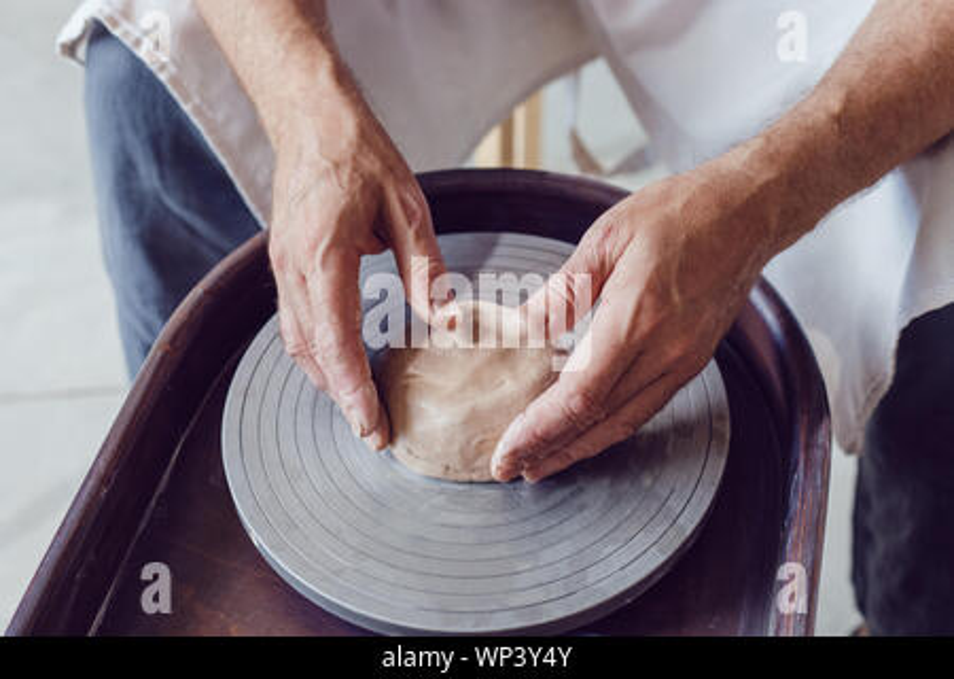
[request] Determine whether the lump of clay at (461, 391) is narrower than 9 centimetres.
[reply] no
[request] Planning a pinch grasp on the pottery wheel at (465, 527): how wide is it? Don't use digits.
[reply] twenty-eight centimetres
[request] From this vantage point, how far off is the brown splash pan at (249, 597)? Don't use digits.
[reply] eighty-six centimetres
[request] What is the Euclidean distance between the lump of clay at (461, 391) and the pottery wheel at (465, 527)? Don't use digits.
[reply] nine centimetres
